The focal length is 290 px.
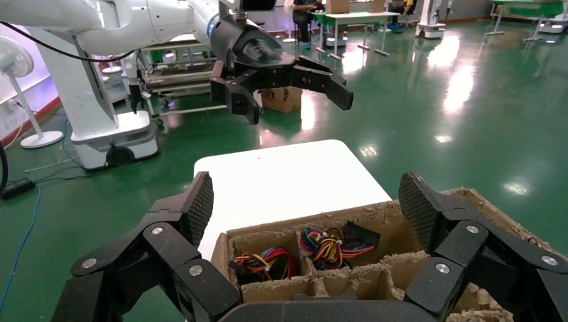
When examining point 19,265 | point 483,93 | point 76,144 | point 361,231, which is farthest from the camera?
point 483,93

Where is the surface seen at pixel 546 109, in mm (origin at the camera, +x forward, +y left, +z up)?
(2886, -2602, 544)

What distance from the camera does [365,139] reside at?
8.586 ft

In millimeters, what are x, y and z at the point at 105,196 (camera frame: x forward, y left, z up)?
(2115, 1316, -233)

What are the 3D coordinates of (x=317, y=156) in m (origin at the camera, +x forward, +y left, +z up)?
(1.081, -0.117, 0.028)

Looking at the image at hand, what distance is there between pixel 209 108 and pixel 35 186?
5.614 ft

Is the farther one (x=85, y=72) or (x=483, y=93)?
(x=483, y=93)

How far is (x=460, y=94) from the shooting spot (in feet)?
10.887

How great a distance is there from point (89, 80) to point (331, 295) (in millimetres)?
2369

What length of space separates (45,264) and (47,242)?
0.637 feet

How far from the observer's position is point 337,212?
1.473 feet

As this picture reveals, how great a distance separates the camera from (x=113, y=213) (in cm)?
195.7

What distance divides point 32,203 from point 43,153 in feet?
2.731

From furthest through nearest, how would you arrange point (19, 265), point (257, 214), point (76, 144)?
1. point (76, 144)
2. point (19, 265)
3. point (257, 214)

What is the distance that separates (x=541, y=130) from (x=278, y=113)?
96.28 inches

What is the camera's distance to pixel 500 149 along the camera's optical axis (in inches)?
92.47

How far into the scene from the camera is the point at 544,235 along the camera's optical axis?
63.98 inches

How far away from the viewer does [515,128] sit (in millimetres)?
2618

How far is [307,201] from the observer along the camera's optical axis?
0.870 m

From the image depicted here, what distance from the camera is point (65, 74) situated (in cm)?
199.8

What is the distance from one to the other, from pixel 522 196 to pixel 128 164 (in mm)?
2952
